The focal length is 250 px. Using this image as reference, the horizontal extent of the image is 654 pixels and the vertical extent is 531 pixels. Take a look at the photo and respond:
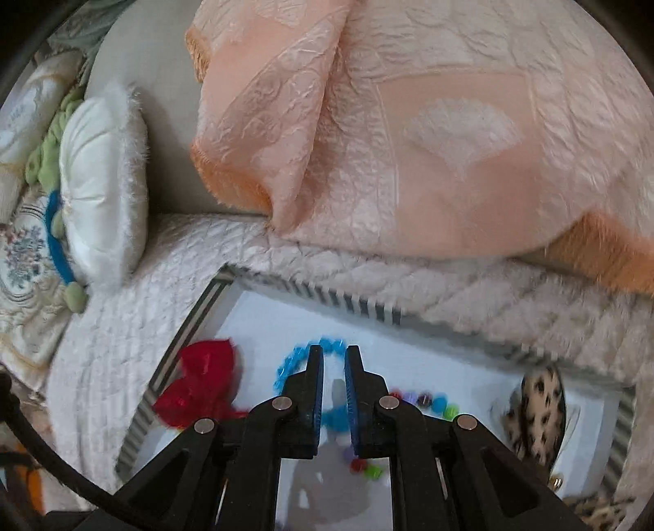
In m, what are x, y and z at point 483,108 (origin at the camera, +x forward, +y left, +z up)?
(0.090, -0.083, 0.098)

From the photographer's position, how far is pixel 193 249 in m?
0.314

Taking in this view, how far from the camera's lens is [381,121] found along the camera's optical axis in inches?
5.45

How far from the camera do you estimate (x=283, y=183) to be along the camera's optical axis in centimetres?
19.9

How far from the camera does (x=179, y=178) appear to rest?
1.081 feet

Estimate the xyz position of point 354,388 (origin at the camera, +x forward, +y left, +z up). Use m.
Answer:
(0.090, -0.010, -0.037)

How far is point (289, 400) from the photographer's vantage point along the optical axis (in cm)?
7.9

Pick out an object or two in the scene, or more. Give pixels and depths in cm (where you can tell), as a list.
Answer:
- leopard scrunchie [536,413]
- blue bracelet [294,364]
- peach blanket [409,123]: 12.7 cm

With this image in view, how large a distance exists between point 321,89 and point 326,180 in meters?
0.083

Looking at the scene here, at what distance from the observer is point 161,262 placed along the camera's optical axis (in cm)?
31.8

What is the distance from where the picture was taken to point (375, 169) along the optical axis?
0.543 ft

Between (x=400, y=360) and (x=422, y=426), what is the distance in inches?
3.49

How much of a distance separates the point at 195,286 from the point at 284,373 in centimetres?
16.8

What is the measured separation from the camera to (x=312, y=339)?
0.176m

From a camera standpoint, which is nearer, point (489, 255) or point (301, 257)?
point (489, 255)

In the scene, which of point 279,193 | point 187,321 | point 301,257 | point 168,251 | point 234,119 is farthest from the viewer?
point 168,251

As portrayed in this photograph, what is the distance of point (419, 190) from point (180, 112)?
0.313m

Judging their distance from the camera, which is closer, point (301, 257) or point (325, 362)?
point (325, 362)
